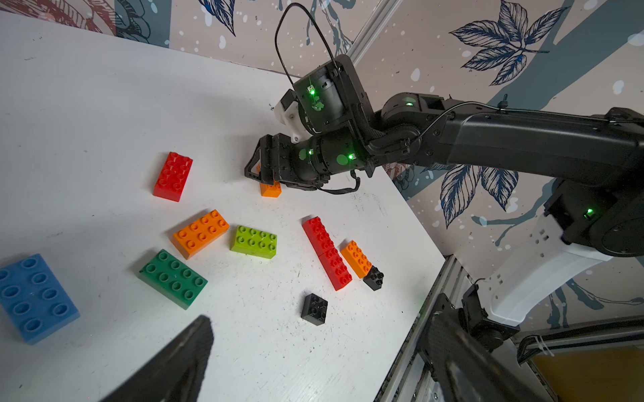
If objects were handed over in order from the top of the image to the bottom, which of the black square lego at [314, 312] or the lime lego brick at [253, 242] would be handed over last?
the black square lego
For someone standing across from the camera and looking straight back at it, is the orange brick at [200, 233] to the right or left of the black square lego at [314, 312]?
right
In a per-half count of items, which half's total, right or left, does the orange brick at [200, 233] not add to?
right
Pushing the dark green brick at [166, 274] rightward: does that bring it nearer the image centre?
yes
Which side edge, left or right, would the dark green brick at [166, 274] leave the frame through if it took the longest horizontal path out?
right
